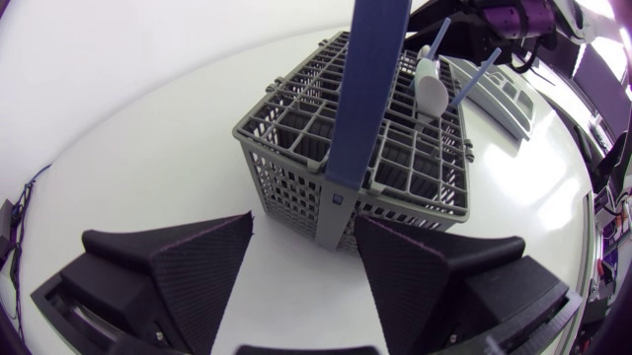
> Please determine how far apart the spot at pixel 116,177 and the basket wall at pixel 295,192 are. Report lengths in centimetres. Answer in JSON.
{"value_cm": 29.5}
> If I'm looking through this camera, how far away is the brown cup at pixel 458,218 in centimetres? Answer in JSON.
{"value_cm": null}
